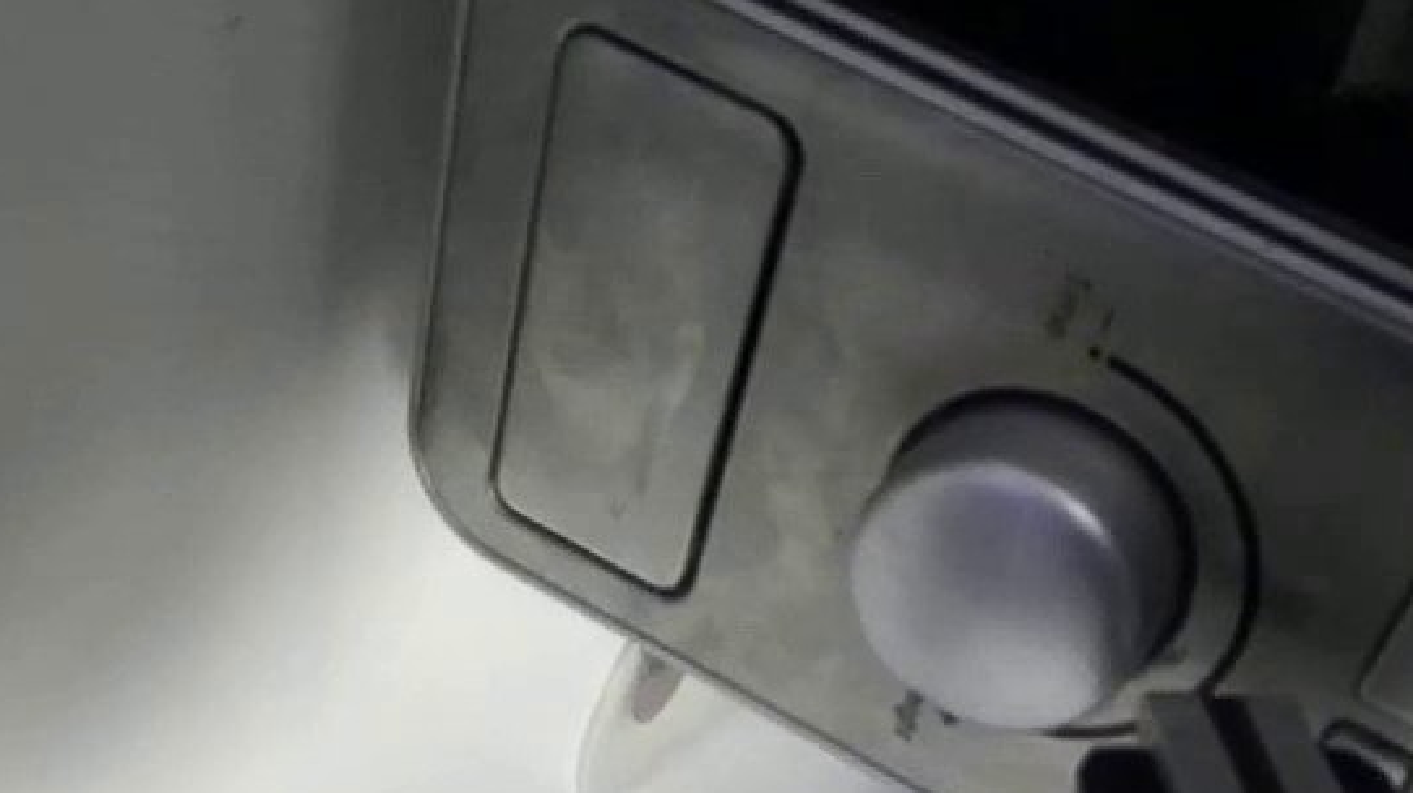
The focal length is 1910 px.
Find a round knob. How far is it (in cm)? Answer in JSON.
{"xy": [1023, 562], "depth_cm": 18.2}
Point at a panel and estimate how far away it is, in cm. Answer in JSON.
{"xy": [851, 275], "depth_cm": 18.7}
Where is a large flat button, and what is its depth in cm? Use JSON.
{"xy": [642, 311], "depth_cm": 20.1}
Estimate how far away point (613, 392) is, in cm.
20.9
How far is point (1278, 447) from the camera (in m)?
0.174
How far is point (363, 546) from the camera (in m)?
0.279
